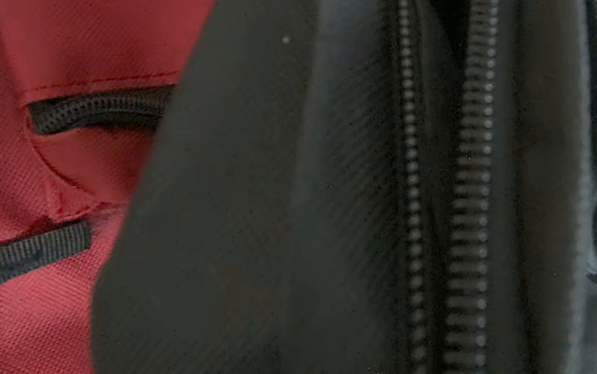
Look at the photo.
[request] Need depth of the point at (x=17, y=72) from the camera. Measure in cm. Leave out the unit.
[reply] 16.6
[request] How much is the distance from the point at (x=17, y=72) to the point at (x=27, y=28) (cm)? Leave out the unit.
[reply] 1.2
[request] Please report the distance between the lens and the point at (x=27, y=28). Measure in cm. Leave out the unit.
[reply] 16.7
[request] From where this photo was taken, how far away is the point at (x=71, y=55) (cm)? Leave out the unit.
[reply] 17.1
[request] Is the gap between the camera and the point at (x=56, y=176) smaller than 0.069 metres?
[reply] No
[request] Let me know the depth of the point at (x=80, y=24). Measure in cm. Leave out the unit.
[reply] 17.2
